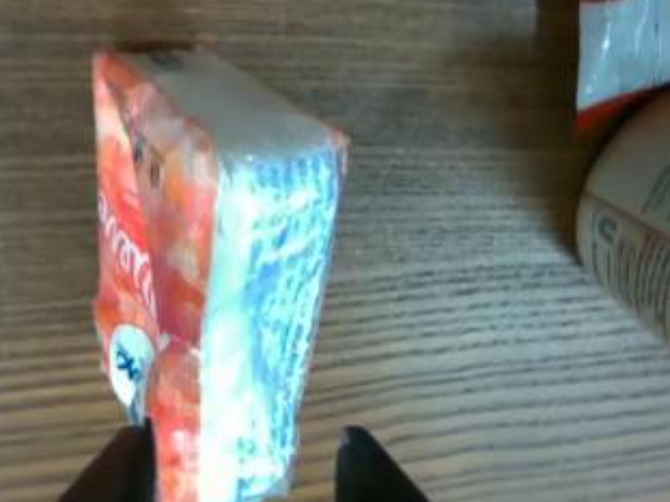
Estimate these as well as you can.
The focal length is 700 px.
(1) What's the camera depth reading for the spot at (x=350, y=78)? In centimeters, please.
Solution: The image puts the spot at (x=350, y=78) at a depth of 15.0cm.
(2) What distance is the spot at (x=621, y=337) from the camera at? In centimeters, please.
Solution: The range from the camera to the spot at (x=621, y=337) is 22.1cm.
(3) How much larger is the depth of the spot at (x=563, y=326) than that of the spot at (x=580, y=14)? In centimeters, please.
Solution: In this image, the spot at (x=563, y=326) is behind the spot at (x=580, y=14) by roughly 5.8cm.
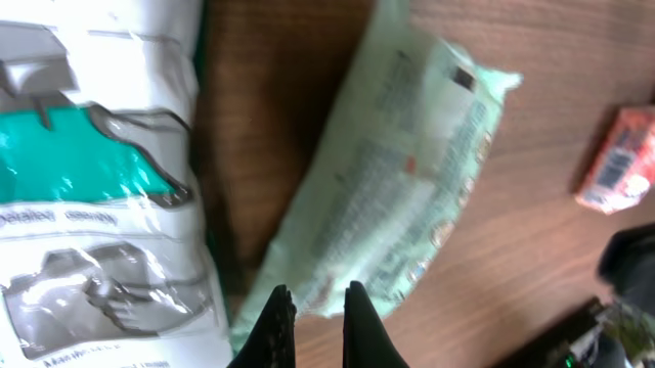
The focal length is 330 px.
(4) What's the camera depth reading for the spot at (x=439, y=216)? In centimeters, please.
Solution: The image puts the spot at (x=439, y=216) at a depth of 13.2cm.
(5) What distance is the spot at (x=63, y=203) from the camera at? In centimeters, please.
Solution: The range from the camera to the spot at (x=63, y=203) is 7.6cm.
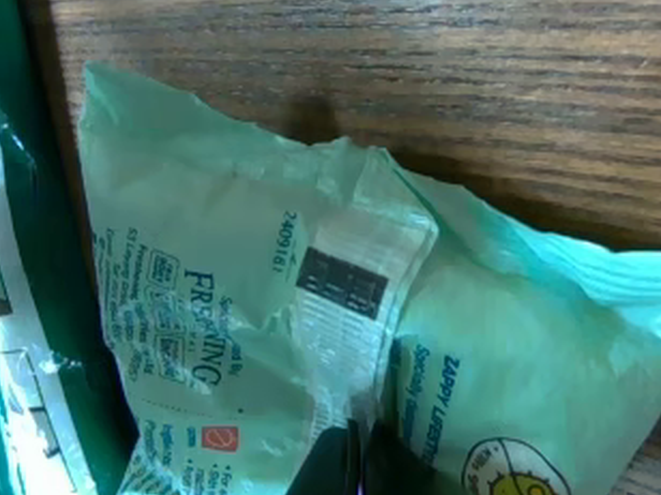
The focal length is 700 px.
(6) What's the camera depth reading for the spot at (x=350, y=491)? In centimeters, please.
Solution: The image puts the spot at (x=350, y=491) at a depth of 7.8cm.
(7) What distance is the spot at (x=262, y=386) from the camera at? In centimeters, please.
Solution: The range from the camera to the spot at (x=262, y=386) is 9.7cm.
